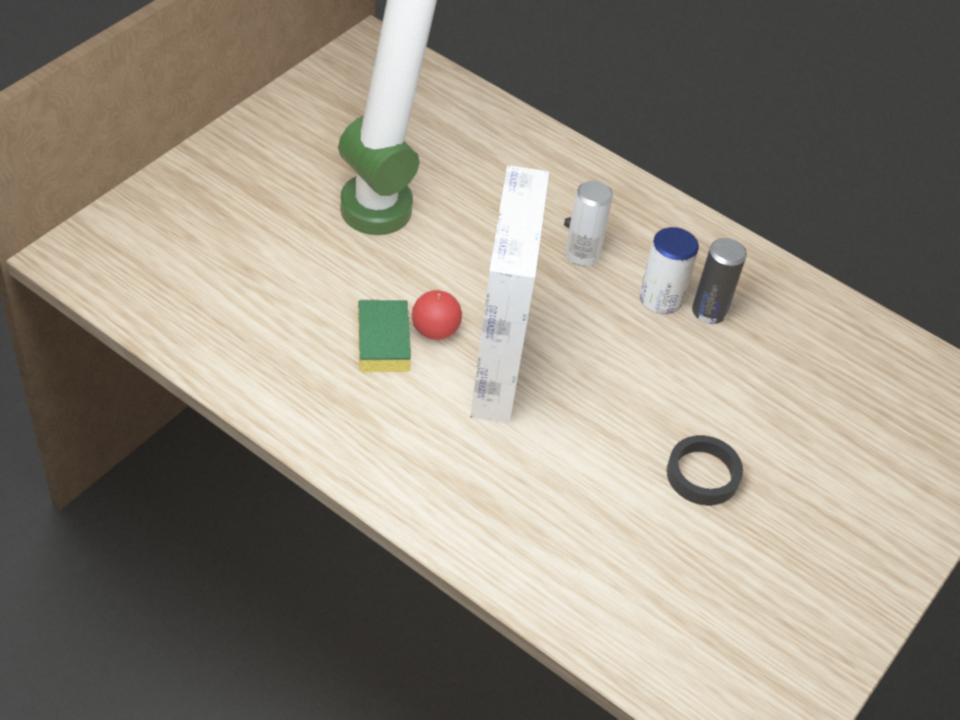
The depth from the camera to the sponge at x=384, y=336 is 6.5 feet.
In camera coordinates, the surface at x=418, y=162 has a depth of 6.9 feet.
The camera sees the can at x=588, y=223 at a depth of 6.8 feet.
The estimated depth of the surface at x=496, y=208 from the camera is 7.3 feet.
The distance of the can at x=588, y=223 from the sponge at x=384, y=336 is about 1.1 feet.
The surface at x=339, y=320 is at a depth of 6.7 feet.
